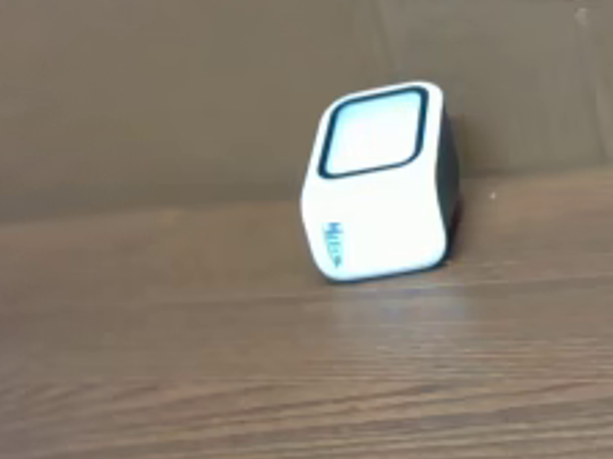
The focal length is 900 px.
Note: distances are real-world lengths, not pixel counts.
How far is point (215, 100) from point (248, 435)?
0.381 metres

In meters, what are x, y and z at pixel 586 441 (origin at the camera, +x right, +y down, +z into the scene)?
(0.122, 0.093, 0.376)

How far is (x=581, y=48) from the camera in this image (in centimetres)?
60.2

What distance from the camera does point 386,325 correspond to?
52.9 cm

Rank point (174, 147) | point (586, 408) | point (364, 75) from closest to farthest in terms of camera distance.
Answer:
point (586, 408), point (364, 75), point (174, 147)

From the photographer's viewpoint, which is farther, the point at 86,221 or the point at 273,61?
the point at 86,221

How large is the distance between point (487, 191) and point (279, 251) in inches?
6.36

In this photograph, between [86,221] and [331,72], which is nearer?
[331,72]

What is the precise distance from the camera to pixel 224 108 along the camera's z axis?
785 mm

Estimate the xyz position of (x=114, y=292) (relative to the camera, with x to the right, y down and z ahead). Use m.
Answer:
(-0.137, 0.047, 0.711)

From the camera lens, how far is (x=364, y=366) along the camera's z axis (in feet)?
1.628

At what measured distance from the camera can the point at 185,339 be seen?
0.598 metres

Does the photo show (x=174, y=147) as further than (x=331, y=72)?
Yes

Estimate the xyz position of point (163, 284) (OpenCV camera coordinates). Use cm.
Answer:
(-9.9, 4.0, 69.1)

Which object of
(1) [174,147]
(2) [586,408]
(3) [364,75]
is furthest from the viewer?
(1) [174,147]

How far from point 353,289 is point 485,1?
0.226 meters

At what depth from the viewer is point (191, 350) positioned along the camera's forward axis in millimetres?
584

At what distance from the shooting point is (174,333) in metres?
0.613

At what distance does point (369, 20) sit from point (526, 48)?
0.123m

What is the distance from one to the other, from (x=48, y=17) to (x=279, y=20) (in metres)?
0.231

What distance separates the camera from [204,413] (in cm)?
50.9

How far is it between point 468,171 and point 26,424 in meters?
0.353

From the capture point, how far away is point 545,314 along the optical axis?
0.479 m
